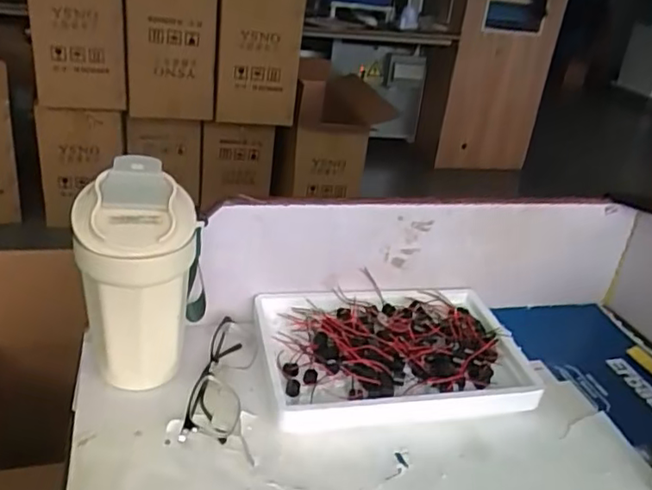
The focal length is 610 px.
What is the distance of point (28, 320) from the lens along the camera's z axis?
3.213 feet

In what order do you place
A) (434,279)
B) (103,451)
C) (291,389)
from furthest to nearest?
(434,279), (291,389), (103,451)

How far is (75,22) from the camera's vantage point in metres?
1.825

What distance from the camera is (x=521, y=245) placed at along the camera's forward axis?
0.657 meters

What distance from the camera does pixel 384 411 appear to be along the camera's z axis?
1.614 ft

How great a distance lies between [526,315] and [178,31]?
1688 millimetres

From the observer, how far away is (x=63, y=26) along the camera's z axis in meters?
1.842

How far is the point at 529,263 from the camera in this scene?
0.674 m

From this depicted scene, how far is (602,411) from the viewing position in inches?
21.53

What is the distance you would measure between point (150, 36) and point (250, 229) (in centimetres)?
167.5

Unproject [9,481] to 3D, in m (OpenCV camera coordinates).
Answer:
(-0.356, 0.266, 0.684)

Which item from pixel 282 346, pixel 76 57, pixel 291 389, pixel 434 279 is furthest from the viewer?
pixel 76 57

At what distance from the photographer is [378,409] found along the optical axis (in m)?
0.490

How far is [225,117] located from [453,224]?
1.801 meters

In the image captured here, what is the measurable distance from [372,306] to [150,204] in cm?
24.7

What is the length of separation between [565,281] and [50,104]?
185.2 cm

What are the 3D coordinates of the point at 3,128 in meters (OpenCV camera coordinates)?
(-1.047, -0.376, 1.972)

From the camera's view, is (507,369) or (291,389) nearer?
(291,389)

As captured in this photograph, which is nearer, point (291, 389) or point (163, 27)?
point (291, 389)

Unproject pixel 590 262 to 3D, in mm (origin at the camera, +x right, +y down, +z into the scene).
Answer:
(299, 20, 688)

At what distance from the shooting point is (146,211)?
45.6 centimetres

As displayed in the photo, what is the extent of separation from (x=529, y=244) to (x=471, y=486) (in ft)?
0.965

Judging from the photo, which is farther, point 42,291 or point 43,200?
point 43,200
